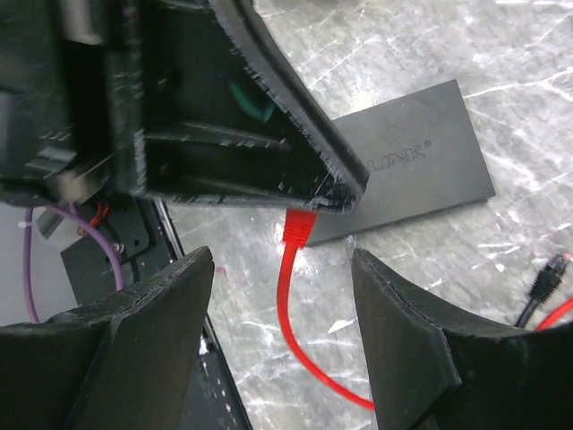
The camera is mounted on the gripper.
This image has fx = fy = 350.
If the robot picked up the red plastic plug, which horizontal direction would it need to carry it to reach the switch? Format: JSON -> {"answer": "right"}
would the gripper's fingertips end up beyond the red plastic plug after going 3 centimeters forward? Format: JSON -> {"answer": true}
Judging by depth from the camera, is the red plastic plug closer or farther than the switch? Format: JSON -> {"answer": "closer"}
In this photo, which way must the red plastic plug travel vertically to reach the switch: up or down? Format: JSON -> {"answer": "up"}
